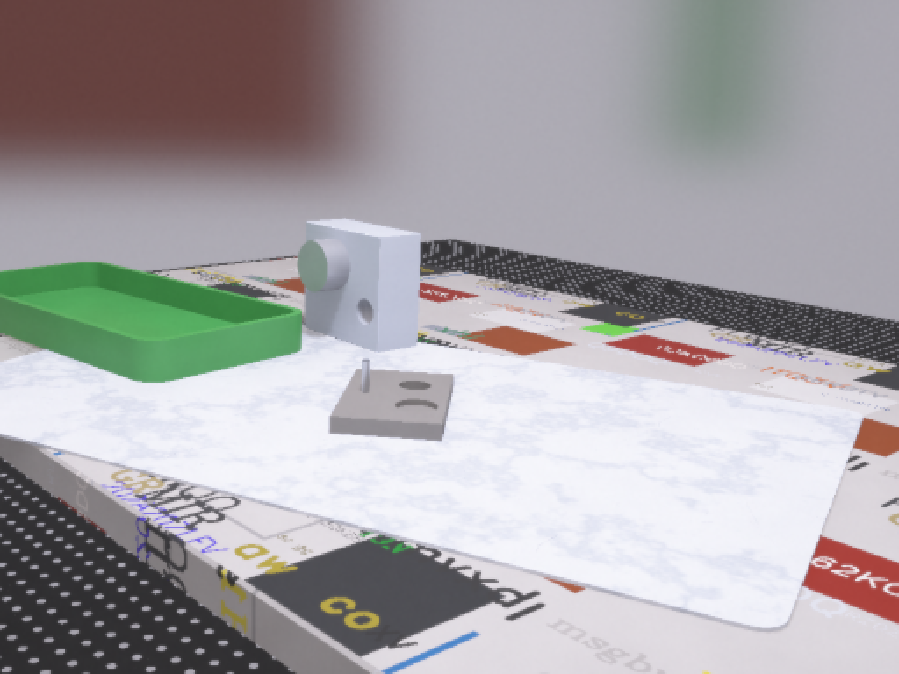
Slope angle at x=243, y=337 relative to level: 90 degrees
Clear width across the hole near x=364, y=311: 2.3 centimeters
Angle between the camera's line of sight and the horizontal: 14 degrees
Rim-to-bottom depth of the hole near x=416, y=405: 0.4 centimeters
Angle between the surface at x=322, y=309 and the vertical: 0 degrees
